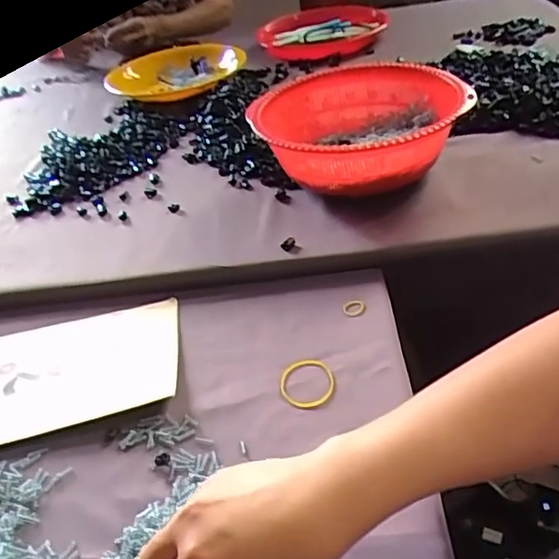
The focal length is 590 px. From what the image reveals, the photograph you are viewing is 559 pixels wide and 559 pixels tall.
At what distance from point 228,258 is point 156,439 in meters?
0.210

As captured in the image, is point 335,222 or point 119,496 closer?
point 119,496

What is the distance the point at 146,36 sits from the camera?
1183 mm

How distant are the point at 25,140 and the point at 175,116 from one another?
0.243m

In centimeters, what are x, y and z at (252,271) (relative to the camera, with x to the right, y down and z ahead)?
(-2.8, -0.8, 59.7)

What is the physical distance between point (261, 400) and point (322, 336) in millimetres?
87

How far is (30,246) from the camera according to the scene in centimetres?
68.5

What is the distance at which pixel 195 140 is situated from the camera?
839mm

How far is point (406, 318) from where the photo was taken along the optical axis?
616mm

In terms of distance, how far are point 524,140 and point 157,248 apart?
0.459 meters

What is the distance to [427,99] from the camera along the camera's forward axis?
28.70 inches

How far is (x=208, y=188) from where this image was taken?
0.736 m

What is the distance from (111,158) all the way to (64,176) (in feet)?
0.220

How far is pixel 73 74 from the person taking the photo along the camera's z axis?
111.4cm

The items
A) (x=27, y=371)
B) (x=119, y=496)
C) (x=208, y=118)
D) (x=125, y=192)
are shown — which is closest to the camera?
(x=119, y=496)

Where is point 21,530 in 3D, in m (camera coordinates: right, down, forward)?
(-0.179, 0.174, 0.412)

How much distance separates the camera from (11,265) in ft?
2.172

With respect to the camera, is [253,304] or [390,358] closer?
[390,358]

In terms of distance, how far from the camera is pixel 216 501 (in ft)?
1.047

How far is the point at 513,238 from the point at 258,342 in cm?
27.1

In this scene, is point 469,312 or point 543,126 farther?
point 543,126

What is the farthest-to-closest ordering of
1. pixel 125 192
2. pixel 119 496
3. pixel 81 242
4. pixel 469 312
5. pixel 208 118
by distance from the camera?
pixel 208 118
pixel 125 192
pixel 81 242
pixel 469 312
pixel 119 496

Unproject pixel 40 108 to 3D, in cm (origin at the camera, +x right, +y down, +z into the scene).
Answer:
(-41.1, -29.4, 102.4)
